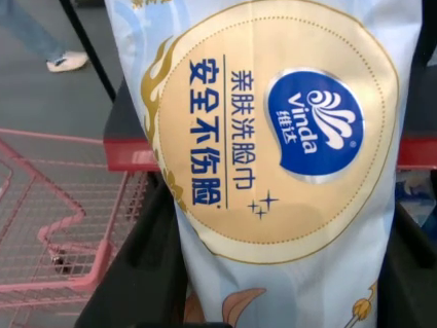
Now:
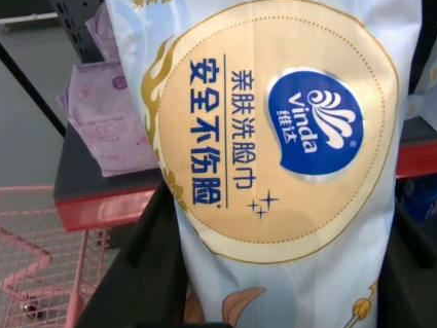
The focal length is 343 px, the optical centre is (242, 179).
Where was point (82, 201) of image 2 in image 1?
[129, 142]
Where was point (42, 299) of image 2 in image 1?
[70, 256]
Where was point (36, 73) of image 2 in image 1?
[95, 45]
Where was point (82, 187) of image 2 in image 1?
[131, 131]
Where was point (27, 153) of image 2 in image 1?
[76, 118]
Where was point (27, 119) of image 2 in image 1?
[80, 87]
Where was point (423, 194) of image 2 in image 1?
out of view
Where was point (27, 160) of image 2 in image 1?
[75, 125]
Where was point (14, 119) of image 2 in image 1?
[69, 86]
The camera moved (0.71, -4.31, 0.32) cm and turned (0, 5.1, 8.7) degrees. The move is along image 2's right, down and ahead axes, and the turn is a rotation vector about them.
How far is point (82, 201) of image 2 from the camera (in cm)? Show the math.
Match in image 1: (129, 142)
Lens distortion: small
Without the rotation = (129, 142) rotated by (0, -5.1, -8.7) degrees = (90, 161)
Parallax in y = 161 - 201 = -40 px
Pixels from centre = 161 - 179 = -18 px
Depth = (focal length * move down - pixels from centre * move ahead) / parallax = (343 * (-4.31) - (-18) * 0.32) / (-40) = (-1478.33 - (-5.76)) / (-40) = -1472.57 / (-40) = 36.8 cm
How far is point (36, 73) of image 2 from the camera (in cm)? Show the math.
Match in image 1: (95, 45)
Lens distortion: small
Without the rotation = (95, 45) rotated by (0, -5.1, -8.7) degrees = (38, 66)
Parallax in y = 66 - 73 = -7 px, too small to triangulate
Estimated depth ≈ 204.8 cm
